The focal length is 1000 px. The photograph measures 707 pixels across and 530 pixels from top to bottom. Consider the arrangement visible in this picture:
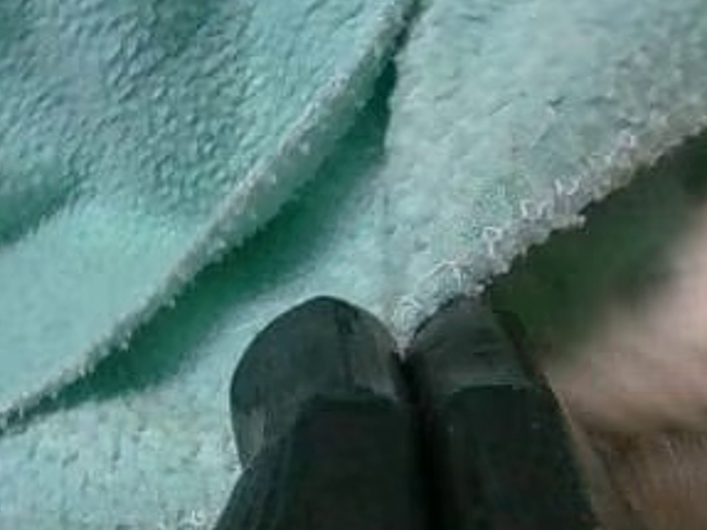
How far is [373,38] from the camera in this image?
10.4 cm

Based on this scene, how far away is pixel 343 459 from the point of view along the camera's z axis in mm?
66

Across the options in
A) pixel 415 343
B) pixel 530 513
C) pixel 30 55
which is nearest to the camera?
pixel 530 513

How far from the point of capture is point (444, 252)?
3.78 inches

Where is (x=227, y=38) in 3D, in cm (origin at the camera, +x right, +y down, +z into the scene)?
(-1.4, -2.6, 11.3)

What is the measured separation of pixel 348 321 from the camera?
0.09 metres

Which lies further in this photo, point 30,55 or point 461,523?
point 30,55

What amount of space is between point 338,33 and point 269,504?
61mm

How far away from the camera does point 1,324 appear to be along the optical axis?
0.12 meters

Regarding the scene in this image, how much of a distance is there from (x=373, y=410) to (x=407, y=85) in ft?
0.14

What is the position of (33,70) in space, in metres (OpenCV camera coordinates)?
(-0.037, -0.023, 0.116)

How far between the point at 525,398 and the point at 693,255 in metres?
0.04

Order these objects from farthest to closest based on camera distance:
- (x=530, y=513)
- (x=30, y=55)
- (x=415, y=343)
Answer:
1. (x=30, y=55)
2. (x=415, y=343)
3. (x=530, y=513)

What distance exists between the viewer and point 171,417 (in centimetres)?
10.4

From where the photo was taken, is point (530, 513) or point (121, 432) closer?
point (530, 513)

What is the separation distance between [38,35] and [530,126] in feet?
0.19

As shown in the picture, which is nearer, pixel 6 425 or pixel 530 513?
pixel 530 513

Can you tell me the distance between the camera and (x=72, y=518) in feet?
0.33

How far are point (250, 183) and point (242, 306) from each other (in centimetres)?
1.3

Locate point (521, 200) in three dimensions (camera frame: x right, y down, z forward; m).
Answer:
(0.016, -0.006, 0.099)

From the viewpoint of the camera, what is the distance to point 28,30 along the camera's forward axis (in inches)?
4.48

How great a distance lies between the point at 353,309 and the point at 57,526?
41 mm

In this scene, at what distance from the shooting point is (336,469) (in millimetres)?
65
